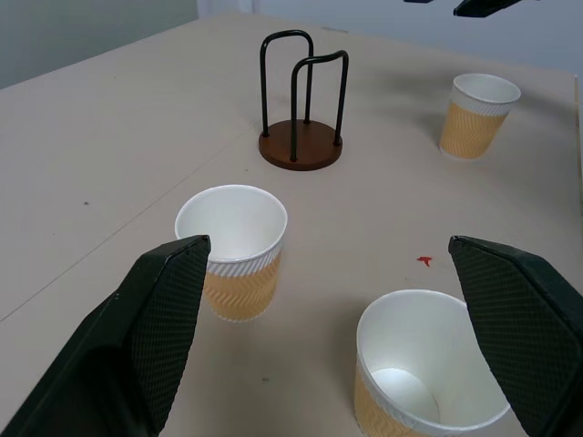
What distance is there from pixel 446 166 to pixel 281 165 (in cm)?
19.4

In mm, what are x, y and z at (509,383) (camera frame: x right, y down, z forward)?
(47, 36, 77)

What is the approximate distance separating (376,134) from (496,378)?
16.34 inches

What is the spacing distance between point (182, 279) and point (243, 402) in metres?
0.186

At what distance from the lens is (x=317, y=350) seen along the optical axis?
0.854 feet

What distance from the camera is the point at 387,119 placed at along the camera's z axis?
1.607 ft

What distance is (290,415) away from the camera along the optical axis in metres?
0.230

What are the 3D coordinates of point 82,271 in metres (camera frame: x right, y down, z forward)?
(-0.183, 0.045, 0.310)

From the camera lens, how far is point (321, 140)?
17.33 inches

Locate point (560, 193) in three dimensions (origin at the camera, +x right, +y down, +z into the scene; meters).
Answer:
(0.292, -0.029, 0.385)

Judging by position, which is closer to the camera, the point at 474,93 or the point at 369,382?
the point at 369,382

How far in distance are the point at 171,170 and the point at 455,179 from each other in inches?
12.66

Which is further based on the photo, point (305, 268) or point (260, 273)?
point (305, 268)

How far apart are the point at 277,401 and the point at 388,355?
0.259ft

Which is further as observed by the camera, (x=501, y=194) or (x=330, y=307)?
(x=501, y=194)

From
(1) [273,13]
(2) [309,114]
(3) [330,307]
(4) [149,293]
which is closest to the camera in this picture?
(4) [149,293]

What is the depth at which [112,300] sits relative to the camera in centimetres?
6.5

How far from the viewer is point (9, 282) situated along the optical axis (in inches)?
11.91

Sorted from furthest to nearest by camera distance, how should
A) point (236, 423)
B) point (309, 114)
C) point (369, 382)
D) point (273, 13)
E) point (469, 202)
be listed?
point (273, 13), point (309, 114), point (469, 202), point (236, 423), point (369, 382)

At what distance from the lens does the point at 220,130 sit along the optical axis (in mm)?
471

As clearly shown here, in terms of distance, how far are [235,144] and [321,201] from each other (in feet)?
0.480

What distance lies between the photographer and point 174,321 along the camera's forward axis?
7.7cm

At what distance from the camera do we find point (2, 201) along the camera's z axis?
1.228 feet
